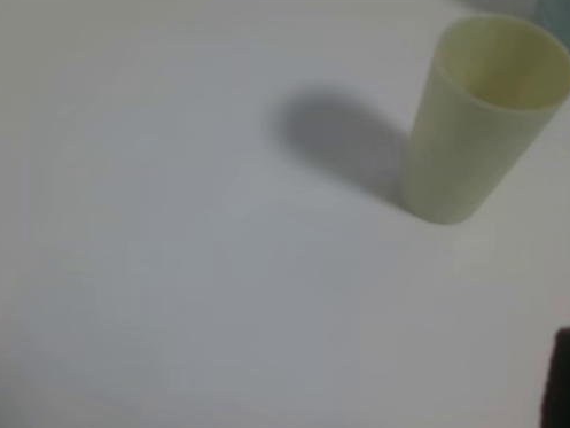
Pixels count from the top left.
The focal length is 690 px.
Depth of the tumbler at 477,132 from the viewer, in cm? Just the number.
31.6
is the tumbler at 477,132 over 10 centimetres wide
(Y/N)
N
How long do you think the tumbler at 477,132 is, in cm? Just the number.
11.5
